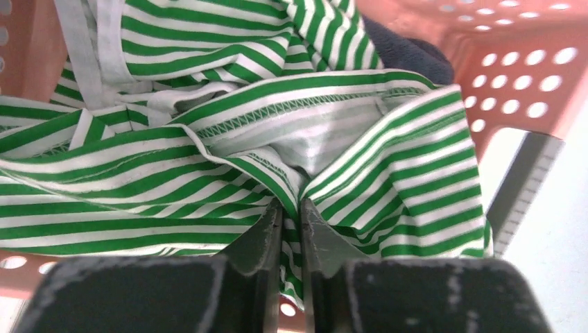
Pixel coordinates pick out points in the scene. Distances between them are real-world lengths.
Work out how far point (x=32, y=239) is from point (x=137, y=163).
Point (x=32, y=239) and point (x=137, y=163) are 0.057 m apart.
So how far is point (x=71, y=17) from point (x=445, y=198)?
Straight-line distance, point (x=71, y=17) to point (x=445, y=198): 0.202 m.
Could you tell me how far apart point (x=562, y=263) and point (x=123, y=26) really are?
In the real scene, point (x=562, y=263) and point (x=123, y=26) are separated by 0.421 m, point to point.
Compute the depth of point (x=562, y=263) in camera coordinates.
Along the camera's viewing axis, point (x=562, y=263) is 0.299 m out.
